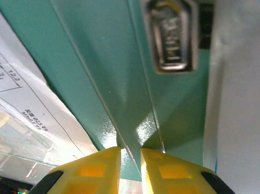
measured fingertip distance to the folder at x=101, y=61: 6.2 cm
